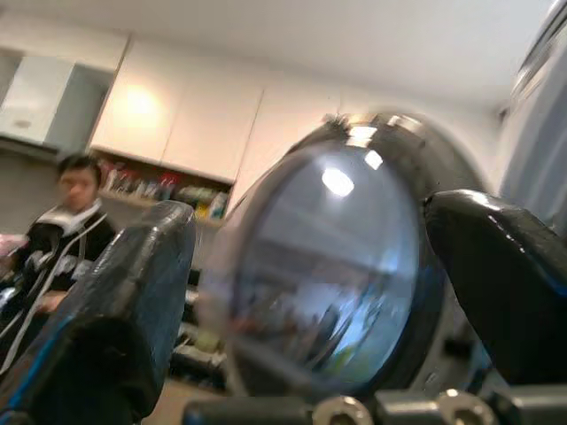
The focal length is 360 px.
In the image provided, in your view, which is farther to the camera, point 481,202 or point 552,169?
point 552,169

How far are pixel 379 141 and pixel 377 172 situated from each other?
4.5 centimetres

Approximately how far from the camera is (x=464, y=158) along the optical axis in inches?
16.33

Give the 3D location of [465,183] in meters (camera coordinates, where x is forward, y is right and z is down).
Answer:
(0.370, 0.186, -0.027)

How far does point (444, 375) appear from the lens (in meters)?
0.298

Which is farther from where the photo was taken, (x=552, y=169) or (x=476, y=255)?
(x=552, y=169)

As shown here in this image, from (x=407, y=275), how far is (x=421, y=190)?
9.7 centimetres

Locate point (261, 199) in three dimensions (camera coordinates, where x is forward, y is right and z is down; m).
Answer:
(0.545, -0.037, -0.015)

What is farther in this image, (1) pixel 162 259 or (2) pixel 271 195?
(2) pixel 271 195

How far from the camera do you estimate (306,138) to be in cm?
57.5

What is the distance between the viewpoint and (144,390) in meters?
0.066

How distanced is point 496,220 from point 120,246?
7.7cm

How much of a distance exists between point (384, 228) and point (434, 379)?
173mm

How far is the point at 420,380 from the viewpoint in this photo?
31.1 cm

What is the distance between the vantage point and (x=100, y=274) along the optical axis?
0.062m

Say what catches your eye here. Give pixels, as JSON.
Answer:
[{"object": "person", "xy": [53, 230]}]

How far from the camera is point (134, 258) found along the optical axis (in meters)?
0.065

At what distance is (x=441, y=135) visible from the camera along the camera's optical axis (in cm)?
44.9
